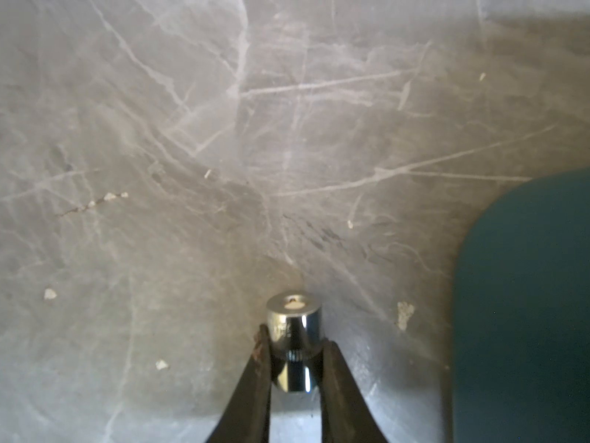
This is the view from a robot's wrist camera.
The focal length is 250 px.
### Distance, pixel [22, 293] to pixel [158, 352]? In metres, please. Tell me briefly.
~0.056 m

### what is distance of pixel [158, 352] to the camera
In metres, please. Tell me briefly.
That's 0.098 m.

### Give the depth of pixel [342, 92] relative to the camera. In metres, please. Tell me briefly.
I'd estimate 0.097 m.

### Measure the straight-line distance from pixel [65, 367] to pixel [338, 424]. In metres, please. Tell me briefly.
Straight line: 0.106 m.

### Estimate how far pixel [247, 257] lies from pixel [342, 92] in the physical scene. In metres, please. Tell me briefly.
0.071 m

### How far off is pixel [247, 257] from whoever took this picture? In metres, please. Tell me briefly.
0.098 m from the camera.

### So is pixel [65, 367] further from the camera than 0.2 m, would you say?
No.

